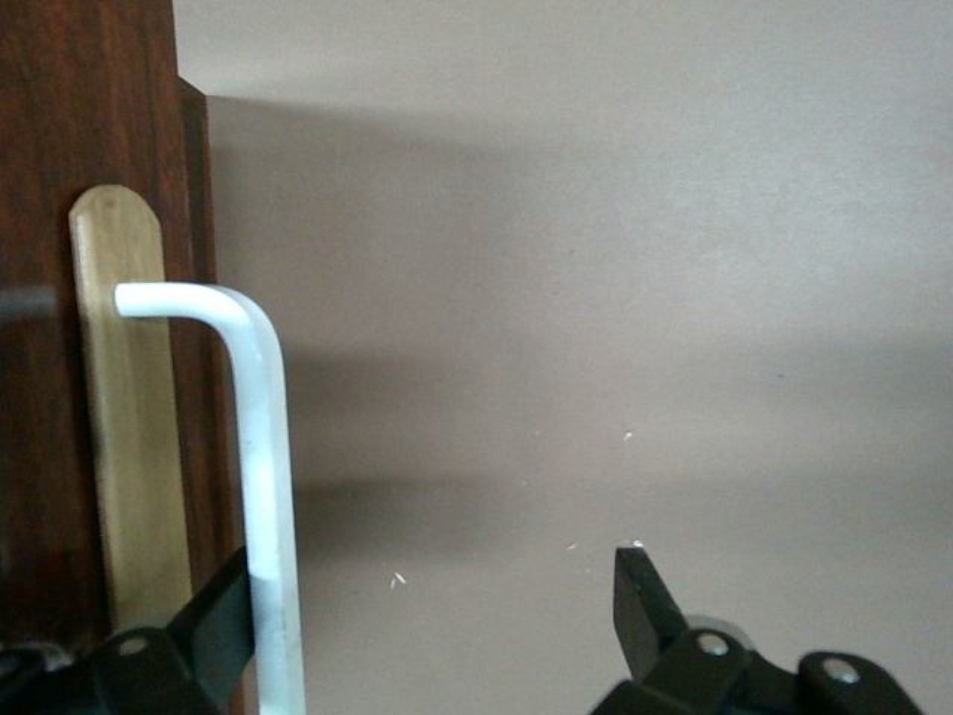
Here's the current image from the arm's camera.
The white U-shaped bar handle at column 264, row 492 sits 62 mm from the gripper's fingertips.
